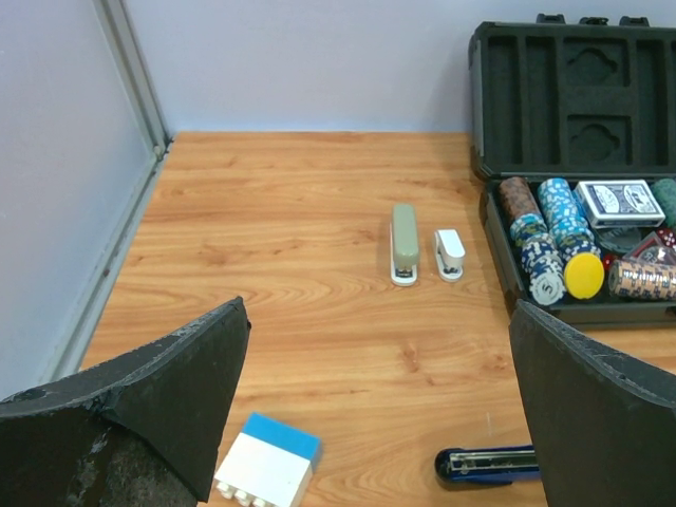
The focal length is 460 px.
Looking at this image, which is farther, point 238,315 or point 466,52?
point 466,52

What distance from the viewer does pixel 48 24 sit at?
0.522 metres

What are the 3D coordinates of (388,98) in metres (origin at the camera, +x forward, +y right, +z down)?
(0.710, 0.080, -0.242)

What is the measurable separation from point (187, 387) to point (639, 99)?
0.705 m

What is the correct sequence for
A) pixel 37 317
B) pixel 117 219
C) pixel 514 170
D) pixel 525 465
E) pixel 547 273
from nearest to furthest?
pixel 525 465 < pixel 547 273 < pixel 37 317 < pixel 514 170 < pixel 117 219

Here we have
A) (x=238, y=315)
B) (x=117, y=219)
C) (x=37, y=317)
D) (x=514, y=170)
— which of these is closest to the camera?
(x=238, y=315)

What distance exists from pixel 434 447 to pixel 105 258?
1.525 ft

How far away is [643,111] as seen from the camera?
1.935 feet

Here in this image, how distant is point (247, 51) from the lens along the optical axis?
2.190 feet

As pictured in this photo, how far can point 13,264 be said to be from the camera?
469 millimetres

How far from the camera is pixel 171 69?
0.692 m

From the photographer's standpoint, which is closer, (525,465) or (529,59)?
(525,465)

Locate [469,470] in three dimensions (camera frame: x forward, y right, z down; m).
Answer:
(0.351, 0.105, 0.172)

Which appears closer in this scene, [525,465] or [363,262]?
[525,465]

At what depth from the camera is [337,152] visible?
2.298 ft

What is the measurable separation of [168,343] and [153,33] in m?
0.676

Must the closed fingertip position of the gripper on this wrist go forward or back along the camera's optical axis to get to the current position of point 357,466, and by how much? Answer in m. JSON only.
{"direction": "forward", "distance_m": 0.235}

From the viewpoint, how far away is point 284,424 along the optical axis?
381mm

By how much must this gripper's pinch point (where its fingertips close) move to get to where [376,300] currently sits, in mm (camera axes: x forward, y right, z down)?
(357, 30, 33)

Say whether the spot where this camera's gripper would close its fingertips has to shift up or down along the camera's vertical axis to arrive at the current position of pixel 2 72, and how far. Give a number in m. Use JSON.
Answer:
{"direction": "up", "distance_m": 0.190}

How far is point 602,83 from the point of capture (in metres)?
0.592

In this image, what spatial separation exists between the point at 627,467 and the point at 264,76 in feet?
2.315

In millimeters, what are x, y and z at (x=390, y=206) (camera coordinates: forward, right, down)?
(614, 72, -63)

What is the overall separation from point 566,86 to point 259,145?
45.0cm

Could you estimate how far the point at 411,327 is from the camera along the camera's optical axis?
1.569ft

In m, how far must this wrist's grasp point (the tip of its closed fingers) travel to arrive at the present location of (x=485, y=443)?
0.308

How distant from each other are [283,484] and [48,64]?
495 millimetres
